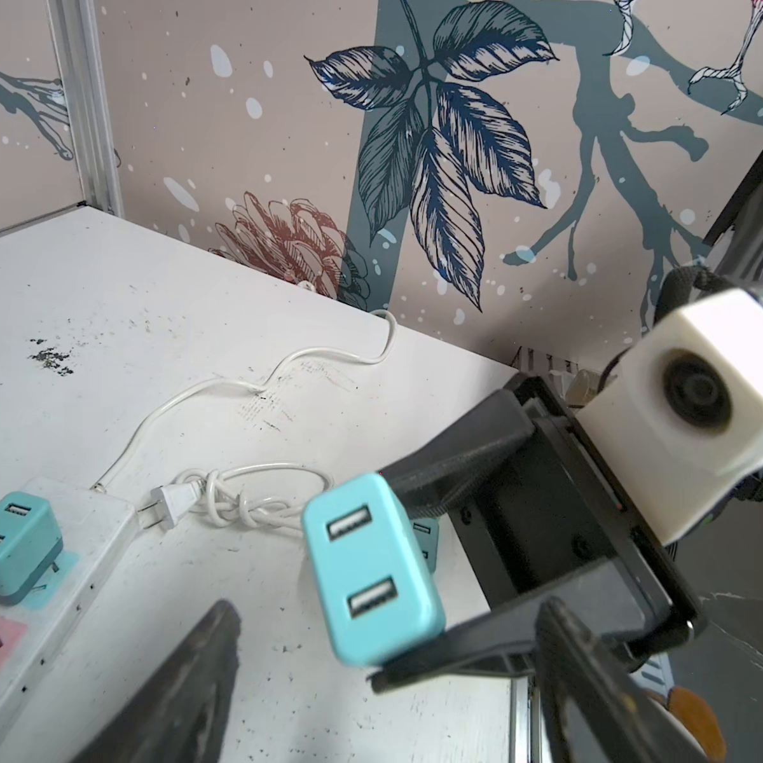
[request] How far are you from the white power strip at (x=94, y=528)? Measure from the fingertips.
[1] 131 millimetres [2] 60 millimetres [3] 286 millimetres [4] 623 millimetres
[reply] [3] 286 millimetres
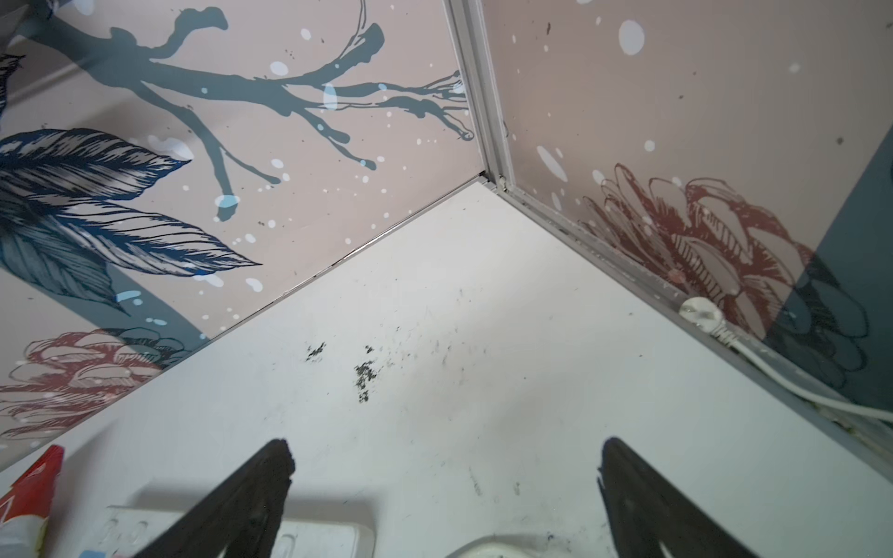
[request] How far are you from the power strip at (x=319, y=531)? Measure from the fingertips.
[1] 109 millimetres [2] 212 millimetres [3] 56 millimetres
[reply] [2] 212 millimetres
